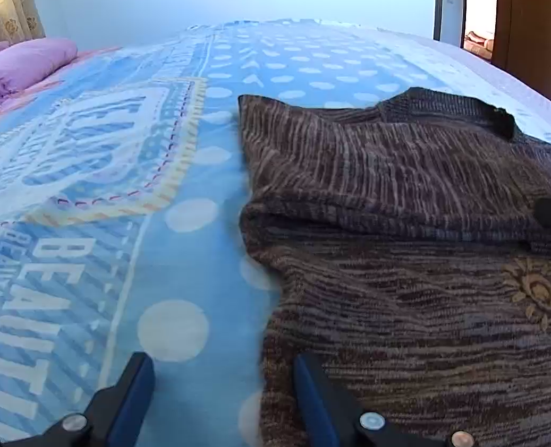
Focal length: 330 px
1. Camera-to-point 249,164 range, in mm?
215
2. Camera-to-point 86,28 range, in mm?
1586
3. Camera-to-point 304,174 range, in mm?
193
